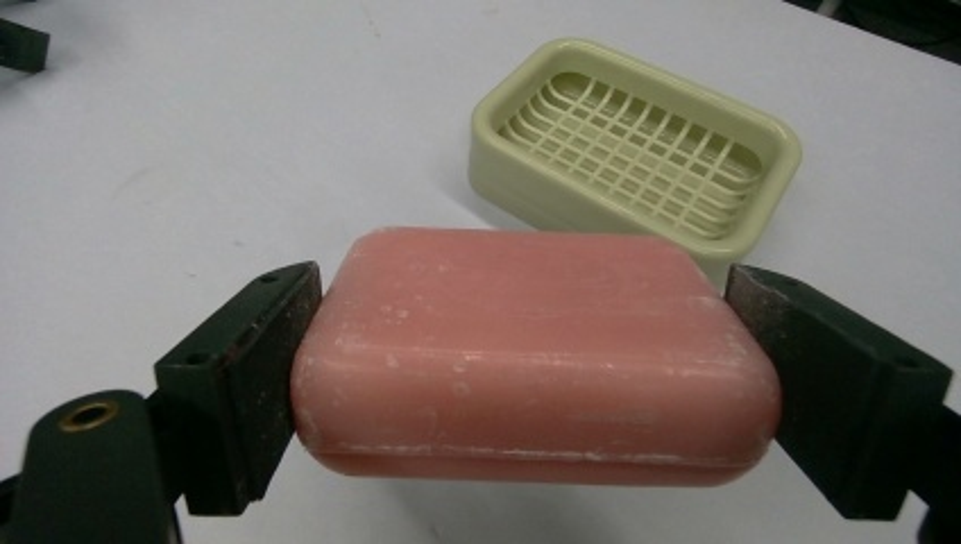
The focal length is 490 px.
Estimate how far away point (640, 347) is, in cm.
7.4
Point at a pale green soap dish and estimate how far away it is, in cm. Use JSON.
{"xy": [615, 150], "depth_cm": 22.0}
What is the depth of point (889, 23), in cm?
149.8
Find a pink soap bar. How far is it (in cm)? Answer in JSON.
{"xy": [517, 357], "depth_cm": 7.2}
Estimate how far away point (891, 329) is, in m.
0.188
